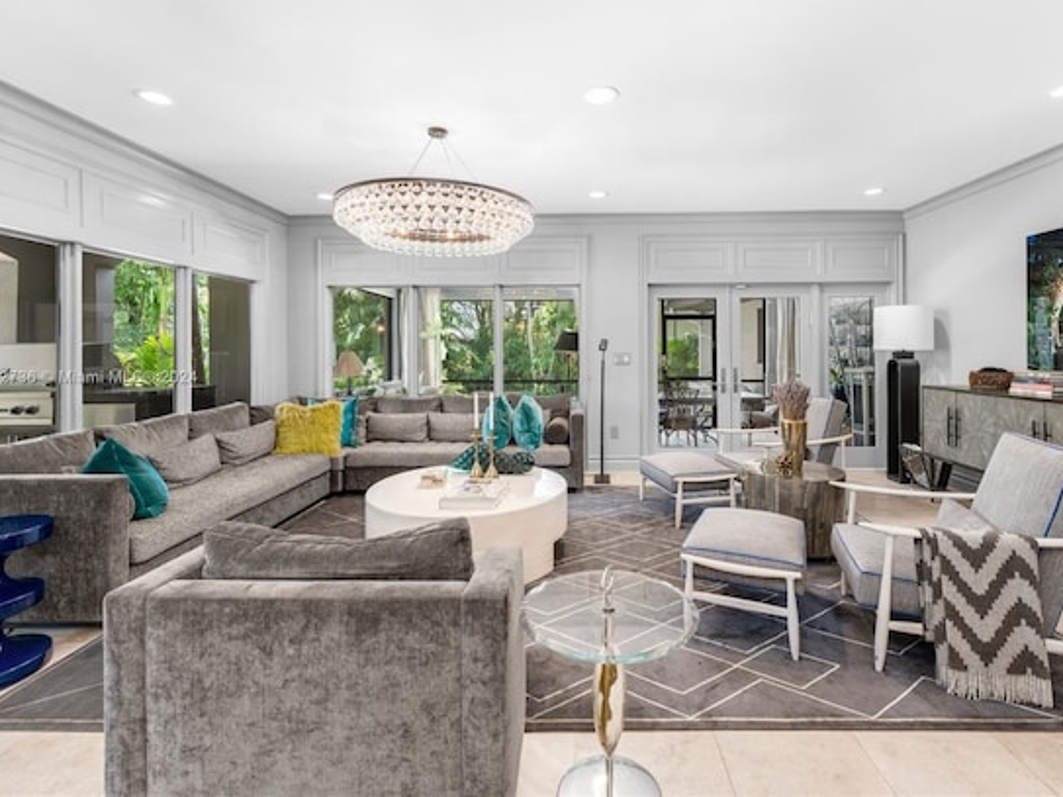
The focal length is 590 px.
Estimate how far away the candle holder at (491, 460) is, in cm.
357.6
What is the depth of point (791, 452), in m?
3.494
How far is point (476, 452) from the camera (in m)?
3.523
